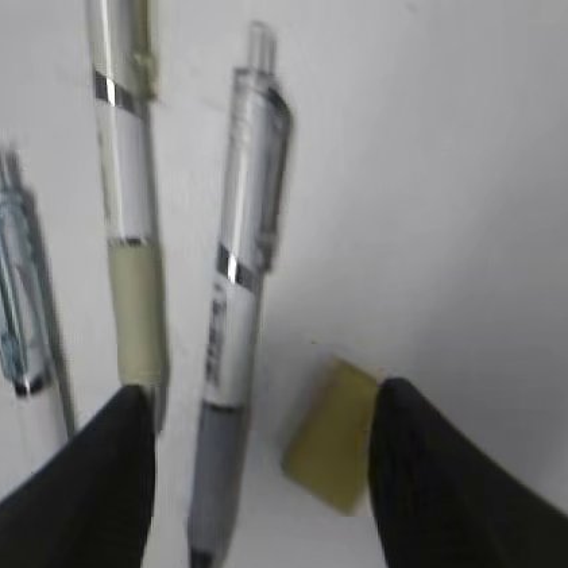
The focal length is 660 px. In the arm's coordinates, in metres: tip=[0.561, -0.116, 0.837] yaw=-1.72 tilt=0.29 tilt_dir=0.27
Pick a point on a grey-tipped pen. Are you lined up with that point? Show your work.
Grey-tipped pen: at (234, 308)
Where the gripper would land: (283, 366)
Offset right in the image ≈ -0.012 m
Offset up in the image ≈ 0.015 m
Image right, in the arm's axes = (cos(yaw), sin(yaw)) = (cos(-1.72), sin(-1.72)) = (-0.149, -0.989)
Image up, in the arm's axes = (-sin(yaw), cos(yaw)) = (0.989, -0.149)
Move = offset right · image right + offset up · image up = -0.012 · (-0.149, -0.989) + 0.015 · (0.989, -0.149) = (0.017, 0.010) m
New position = tip + move = (0.561, -0.116) + (0.017, 0.010) = (0.578, -0.106) m
Length of the move = √(0.017² + 0.010²) = 0.01972 m
Lined up (within 0.02 m)? 0.01972 < 0.02, so yes
